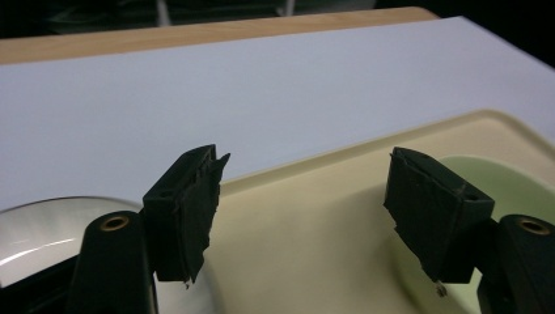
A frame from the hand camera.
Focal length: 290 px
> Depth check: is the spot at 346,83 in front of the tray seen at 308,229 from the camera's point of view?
No
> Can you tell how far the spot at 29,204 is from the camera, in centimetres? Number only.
17.6
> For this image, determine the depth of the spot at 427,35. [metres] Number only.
0.477
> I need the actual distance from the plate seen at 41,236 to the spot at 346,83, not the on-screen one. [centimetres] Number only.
33.0
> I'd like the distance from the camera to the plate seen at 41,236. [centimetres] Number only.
18.0
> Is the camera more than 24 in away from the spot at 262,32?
No
